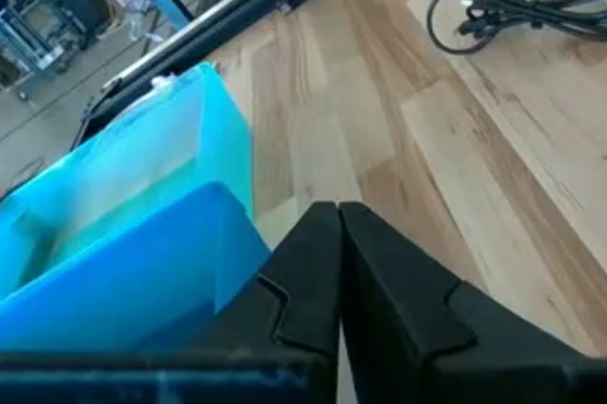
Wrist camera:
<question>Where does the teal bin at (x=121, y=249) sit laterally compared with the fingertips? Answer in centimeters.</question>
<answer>I'd say 11.2 cm to the left.</answer>
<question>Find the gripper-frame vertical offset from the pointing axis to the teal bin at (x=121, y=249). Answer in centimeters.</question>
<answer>Go 13.0 cm down.</answer>
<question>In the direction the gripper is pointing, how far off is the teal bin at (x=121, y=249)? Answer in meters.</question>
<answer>The teal bin at (x=121, y=249) is 0.215 m ahead.</answer>
